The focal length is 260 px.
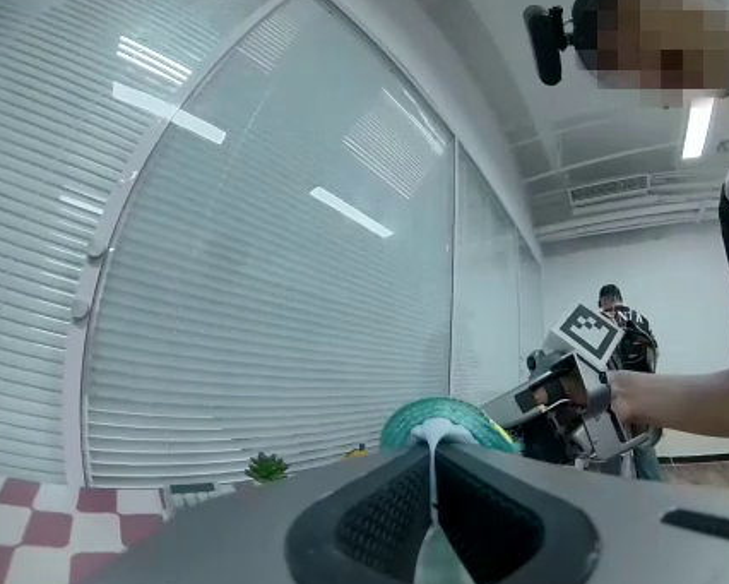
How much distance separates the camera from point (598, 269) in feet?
7.332

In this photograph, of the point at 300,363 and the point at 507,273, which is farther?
the point at 507,273

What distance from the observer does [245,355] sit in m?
0.522

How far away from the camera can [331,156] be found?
73.5 centimetres

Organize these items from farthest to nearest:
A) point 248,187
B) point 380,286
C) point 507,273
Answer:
1. point 507,273
2. point 380,286
3. point 248,187

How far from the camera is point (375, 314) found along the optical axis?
2.545ft

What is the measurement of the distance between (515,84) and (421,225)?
1.929 meters

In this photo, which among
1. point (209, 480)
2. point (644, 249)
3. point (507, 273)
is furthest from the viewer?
point (644, 249)

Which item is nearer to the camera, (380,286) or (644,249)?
(380,286)

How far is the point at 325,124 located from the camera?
0.731 meters

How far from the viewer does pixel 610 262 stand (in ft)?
7.044

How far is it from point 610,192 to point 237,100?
3.094m

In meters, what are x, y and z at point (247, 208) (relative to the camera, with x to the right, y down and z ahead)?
(-0.262, -0.184, 0.563)

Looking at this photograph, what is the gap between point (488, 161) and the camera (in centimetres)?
164.5

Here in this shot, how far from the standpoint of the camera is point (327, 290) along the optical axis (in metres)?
0.680

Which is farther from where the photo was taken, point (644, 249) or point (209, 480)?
point (644, 249)

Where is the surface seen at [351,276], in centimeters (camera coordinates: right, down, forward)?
(-3.7, -4.3, 73.6)

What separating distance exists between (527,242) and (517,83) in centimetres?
148.9

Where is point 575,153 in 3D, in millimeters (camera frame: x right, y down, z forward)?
(2115, -1542, 1975)

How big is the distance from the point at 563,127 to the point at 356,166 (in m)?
2.444

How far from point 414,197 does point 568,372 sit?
0.917m

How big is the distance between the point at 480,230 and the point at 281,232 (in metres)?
1.169

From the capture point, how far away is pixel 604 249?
87.48 inches
